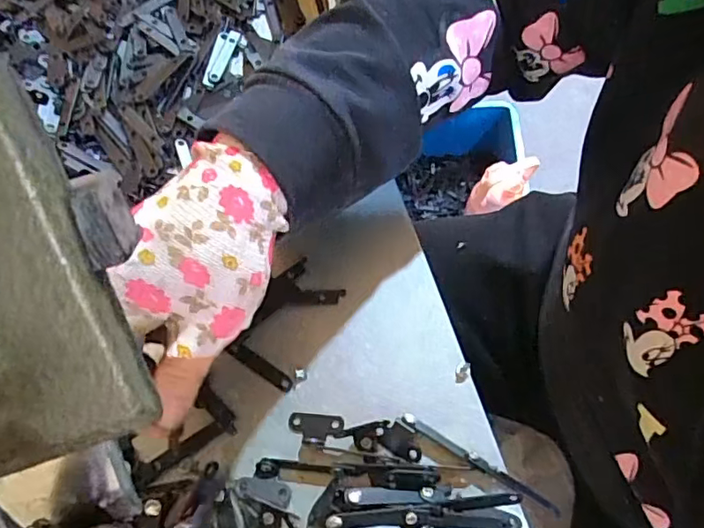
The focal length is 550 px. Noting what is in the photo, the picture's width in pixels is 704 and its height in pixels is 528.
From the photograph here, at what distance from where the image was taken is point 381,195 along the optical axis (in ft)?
1.132

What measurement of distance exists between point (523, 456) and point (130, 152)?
47.3 centimetres

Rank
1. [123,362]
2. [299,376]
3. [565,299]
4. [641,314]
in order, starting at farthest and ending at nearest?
[565,299], [299,376], [641,314], [123,362]

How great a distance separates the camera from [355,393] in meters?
0.308

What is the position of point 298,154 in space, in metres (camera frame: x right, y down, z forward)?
(-0.025, -0.051, 0.259)

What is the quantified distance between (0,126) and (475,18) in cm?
23.7

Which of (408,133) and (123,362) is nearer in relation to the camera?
(123,362)

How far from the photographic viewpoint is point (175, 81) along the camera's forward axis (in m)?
0.402

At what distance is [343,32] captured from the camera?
27.3 centimetres

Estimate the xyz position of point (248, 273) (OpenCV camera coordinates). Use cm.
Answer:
(-4.4, 0.4, 23.8)

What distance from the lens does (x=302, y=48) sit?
274 mm

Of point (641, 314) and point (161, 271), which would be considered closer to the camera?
point (161, 271)

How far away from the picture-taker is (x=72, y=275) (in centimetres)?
13.5

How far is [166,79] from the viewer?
1.317ft

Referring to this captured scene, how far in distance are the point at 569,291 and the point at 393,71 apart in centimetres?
19.0

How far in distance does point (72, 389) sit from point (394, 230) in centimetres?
22.6

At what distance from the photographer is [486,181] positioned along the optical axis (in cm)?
92.8

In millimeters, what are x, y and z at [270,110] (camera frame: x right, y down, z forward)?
(-38, -72, 263)

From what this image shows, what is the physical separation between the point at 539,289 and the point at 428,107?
26.5 cm

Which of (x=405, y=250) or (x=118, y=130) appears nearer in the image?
(x=405, y=250)

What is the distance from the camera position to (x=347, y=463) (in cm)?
28.8

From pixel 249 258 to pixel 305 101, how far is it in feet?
0.252

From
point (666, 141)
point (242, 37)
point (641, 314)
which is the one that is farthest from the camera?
point (242, 37)
